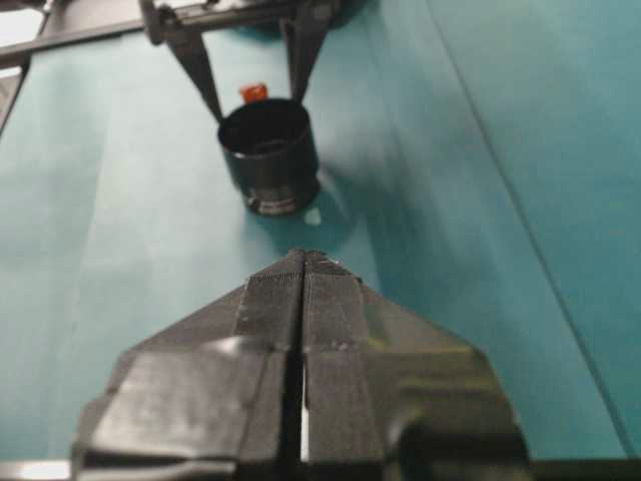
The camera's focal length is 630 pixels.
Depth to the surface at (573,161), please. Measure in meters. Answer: 0.484 m.
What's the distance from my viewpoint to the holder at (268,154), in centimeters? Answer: 44.0 cm.
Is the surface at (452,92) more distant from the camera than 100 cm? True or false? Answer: False.
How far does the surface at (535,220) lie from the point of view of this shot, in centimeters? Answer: 45.0 cm.
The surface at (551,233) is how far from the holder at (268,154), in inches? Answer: 8.1 in.
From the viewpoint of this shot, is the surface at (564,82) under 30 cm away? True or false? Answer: False.
